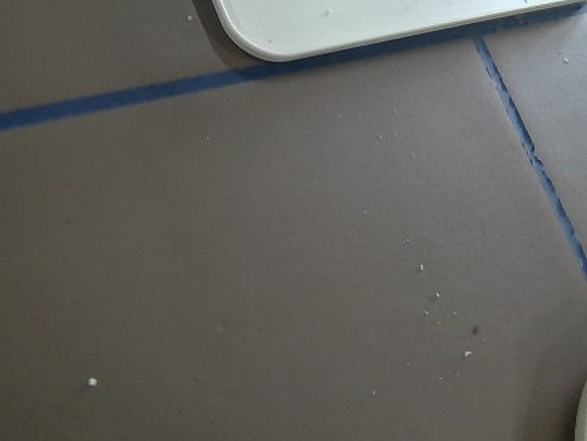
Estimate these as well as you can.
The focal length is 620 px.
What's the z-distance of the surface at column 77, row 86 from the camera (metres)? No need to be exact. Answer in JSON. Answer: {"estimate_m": 0.33}
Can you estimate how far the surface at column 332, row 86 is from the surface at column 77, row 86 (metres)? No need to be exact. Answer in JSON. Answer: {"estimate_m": 0.15}
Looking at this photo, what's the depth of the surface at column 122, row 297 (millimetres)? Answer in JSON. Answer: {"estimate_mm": 308}
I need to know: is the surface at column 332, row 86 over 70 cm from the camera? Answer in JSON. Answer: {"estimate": false}
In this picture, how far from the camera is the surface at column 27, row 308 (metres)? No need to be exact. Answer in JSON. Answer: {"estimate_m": 0.29}
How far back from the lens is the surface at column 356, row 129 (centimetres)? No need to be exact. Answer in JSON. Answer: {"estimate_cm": 39}
